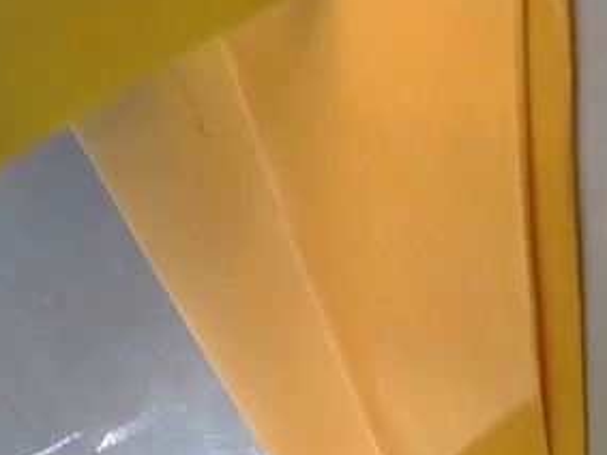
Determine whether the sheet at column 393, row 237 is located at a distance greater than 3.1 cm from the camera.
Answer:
yes
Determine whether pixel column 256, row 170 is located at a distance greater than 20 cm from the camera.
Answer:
no
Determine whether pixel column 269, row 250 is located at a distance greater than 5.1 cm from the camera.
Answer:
yes
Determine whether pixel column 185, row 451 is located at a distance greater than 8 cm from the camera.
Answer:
yes
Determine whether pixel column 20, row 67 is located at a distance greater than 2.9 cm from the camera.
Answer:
yes
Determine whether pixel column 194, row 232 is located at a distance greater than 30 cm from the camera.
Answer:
no
